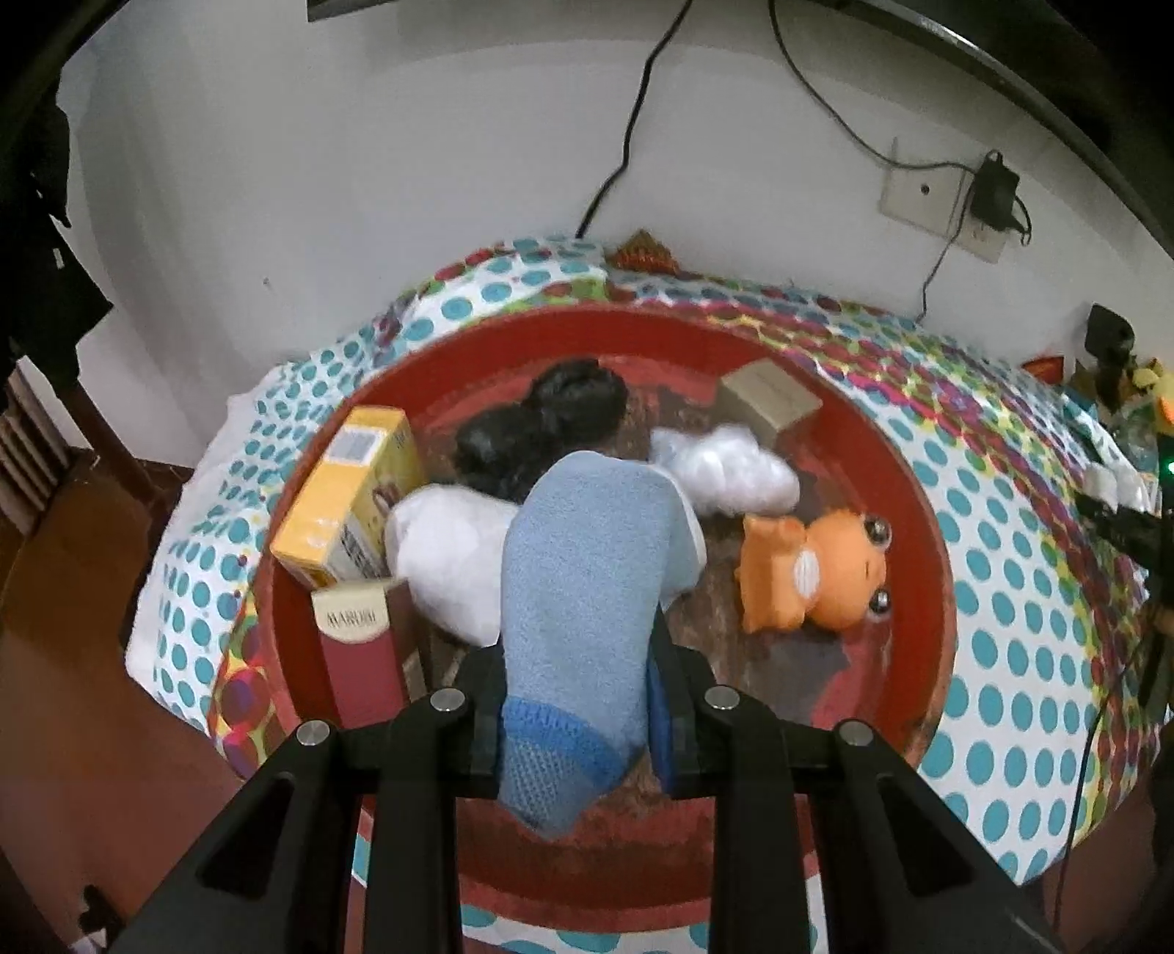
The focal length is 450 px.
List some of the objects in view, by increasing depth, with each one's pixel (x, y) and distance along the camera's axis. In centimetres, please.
round red tray: [644, 864], 12.6 cm
yellow cardboard box: [332, 533], 15.4 cm
white plastic bag bundle: [447, 541], 15.8 cm
orange rubber toy: [830, 572], 16.2 cm
white plastic bag bundle: [726, 470], 19.6 cm
black sock bundle: [501, 451], 20.8 cm
small brown box: [759, 395], 21.9 cm

